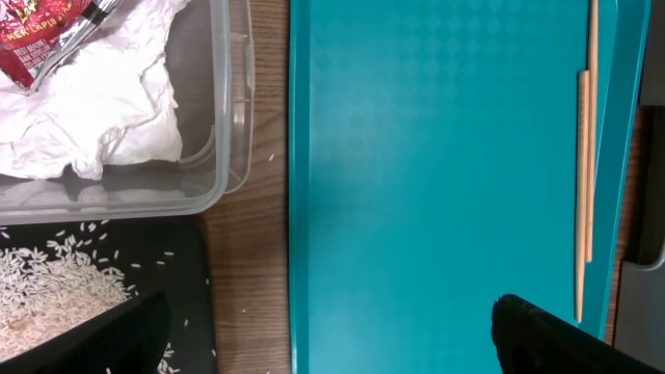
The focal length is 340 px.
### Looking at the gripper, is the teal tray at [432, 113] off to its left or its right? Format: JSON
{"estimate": "right"}

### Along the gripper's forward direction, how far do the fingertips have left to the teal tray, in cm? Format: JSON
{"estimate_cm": 21.1}

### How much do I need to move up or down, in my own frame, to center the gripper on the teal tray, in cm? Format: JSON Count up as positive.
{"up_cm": 0.4}

